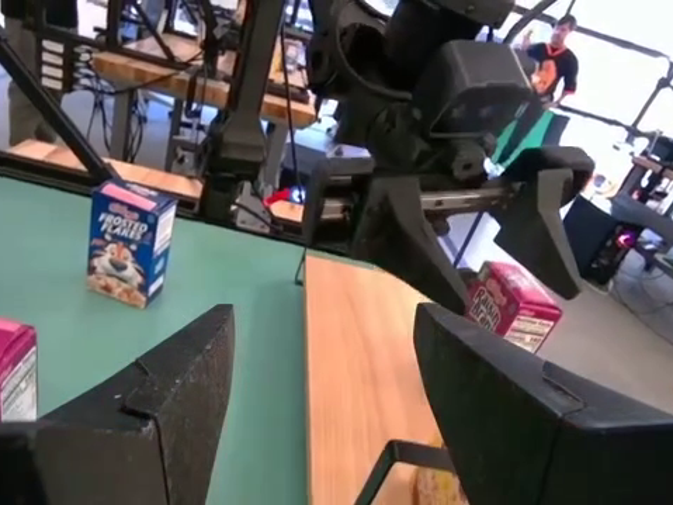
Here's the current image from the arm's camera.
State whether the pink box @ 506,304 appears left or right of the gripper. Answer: right
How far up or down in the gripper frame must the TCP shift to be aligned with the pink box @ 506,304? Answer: 125 mm down.
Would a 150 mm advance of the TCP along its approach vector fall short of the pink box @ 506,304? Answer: Yep.
